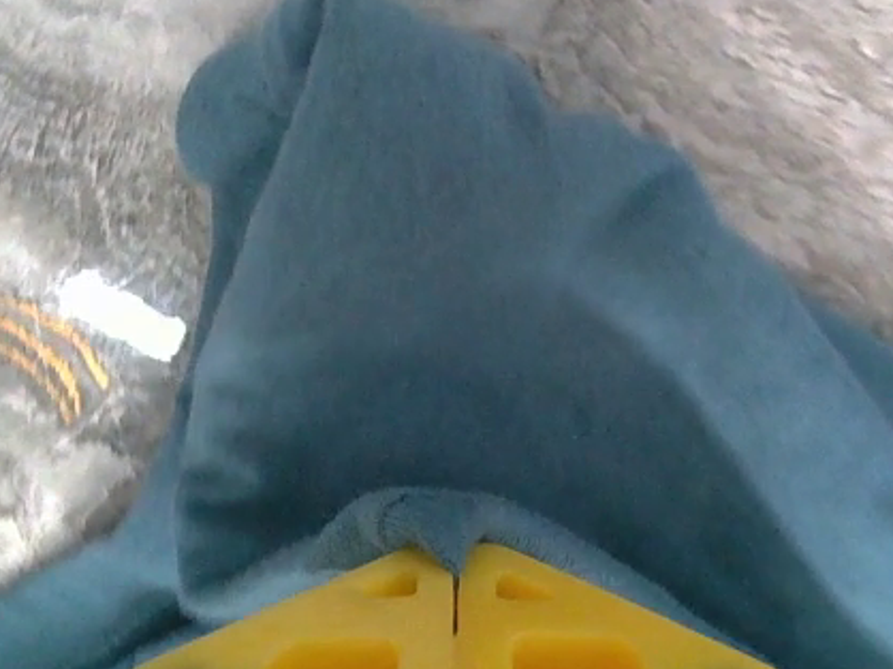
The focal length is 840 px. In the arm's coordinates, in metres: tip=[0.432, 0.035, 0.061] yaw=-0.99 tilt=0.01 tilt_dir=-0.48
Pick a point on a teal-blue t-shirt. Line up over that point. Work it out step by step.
Teal-blue t-shirt: at (475, 321)
Spot straight below the gripper: (451, 453)
Gap right in the image ≈ 0.003 m
Gap up in the image ≈ 0.019 m
Image right, in the arm's axes = (cos(yaw), sin(yaw)) = (cos(-0.99), sin(-0.99)) = (0.549, -0.836)
Image up, in the arm's axes = (-sin(yaw), cos(yaw)) = (0.836, 0.549)
Move = gap right * image right + gap up * image up = 0.003 * (0.549, -0.836) + 0.019 * (0.836, 0.549) = (0.018, 0.008) m
Target = tip + move = (0.432, 0.035) + (0.018, 0.008) = (0.450, 0.043) m
Length of the move = sqrt(0.018^2 + 0.008^2) = 0.01970 m
Lined up before moving (within 0.02 m)? 0.01970 < 0.02, so yes
